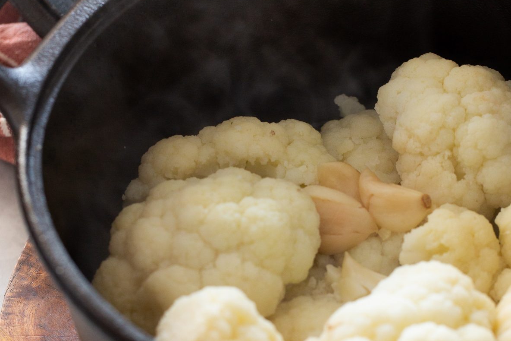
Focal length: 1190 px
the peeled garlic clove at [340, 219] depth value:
47.3 centimeters.
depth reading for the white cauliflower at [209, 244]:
44.4 centimeters.
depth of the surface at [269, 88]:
53.3 centimeters.
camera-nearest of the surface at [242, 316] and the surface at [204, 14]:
The surface at [242, 316].
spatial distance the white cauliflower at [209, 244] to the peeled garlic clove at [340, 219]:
6.0 centimeters.
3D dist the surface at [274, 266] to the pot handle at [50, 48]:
11.4 centimeters.
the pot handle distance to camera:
42.8 centimeters.
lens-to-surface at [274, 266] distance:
44.5 centimeters.
